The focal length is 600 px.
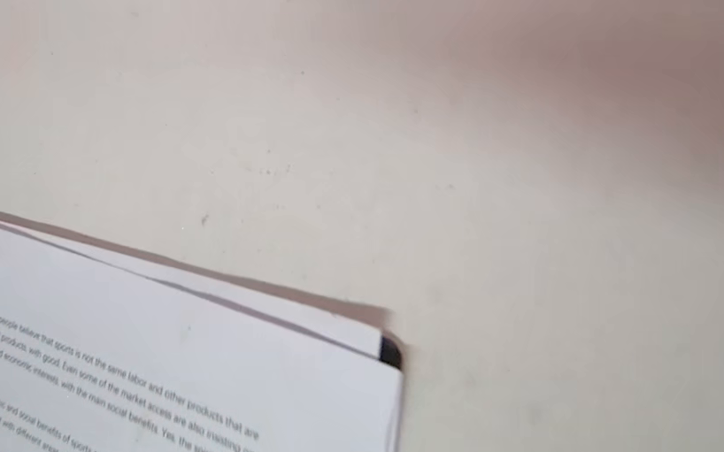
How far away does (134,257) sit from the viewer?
21.9cm

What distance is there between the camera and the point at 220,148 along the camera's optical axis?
21.0 centimetres

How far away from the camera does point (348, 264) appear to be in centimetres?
19.6

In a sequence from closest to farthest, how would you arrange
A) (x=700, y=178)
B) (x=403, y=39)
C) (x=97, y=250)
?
(x=700, y=178) < (x=403, y=39) < (x=97, y=250)

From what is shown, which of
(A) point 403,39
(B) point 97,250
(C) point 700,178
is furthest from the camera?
(B) point 97,250

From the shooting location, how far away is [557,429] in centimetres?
18.0

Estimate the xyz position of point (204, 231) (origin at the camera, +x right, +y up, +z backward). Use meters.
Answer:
(-0.059, -0.002, -0.211)

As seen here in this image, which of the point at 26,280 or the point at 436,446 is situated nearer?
the point at 436,446

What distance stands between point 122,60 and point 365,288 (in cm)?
12.9

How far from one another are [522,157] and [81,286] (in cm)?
16.9

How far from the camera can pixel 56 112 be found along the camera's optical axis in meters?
0.233

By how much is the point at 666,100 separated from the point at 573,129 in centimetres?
2.2

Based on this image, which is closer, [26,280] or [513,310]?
[513,310]

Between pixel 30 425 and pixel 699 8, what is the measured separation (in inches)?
10.48

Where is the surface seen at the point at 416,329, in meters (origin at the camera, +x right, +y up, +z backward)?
(0.014, -0.029, -0.190)

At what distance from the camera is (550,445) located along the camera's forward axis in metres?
0.180

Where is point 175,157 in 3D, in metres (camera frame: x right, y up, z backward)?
(-0.072, 0.025, -0.215)

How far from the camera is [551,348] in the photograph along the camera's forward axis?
7.09 inches

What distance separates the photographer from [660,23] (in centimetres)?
17.4

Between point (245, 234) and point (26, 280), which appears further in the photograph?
point (26, 280)

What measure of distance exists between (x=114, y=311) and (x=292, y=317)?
0.247ft

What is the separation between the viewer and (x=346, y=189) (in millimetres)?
197

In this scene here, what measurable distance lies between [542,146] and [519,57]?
25mm
